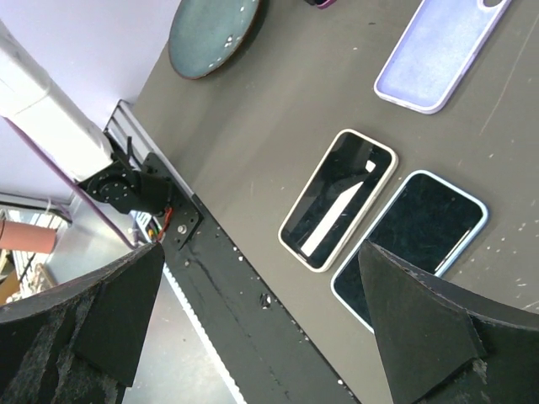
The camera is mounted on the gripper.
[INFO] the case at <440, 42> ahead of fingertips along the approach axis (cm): 25.1
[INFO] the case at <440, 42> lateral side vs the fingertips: right
